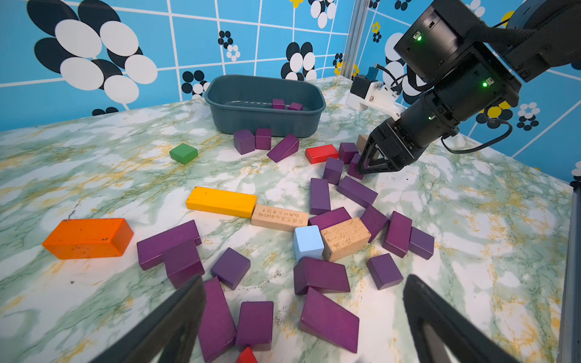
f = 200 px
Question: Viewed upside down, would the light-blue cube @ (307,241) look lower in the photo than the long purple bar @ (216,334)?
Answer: yes

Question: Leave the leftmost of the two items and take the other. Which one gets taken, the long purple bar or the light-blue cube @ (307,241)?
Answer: the light-blue cube

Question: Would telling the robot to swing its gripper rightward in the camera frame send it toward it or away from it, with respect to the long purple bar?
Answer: away from it

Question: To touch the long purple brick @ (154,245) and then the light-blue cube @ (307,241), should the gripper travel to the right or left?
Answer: right

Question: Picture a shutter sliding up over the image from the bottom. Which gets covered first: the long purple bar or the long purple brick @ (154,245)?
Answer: the long purple bar

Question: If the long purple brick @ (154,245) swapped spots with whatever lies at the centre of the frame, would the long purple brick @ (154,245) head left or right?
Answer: right

